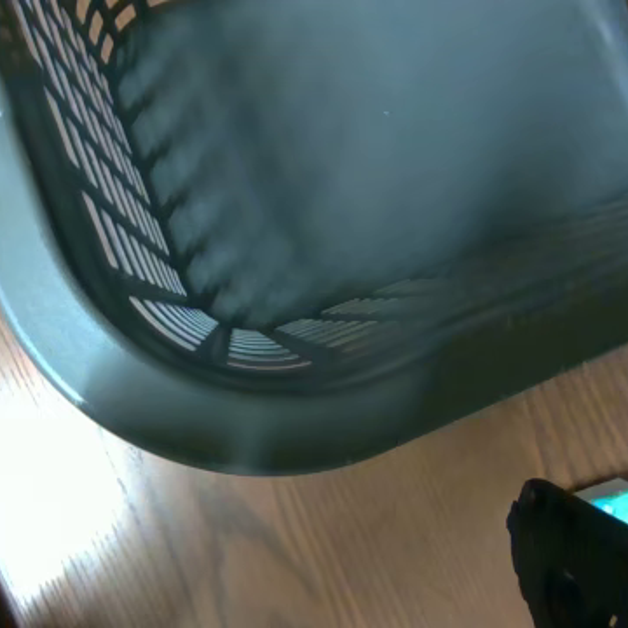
The grey basket at (109, 402): left or right of the hand?
Left.
Along the tool's pointing axis, how far past the tip is the grey basket at (109, 402)?
~0.053m.
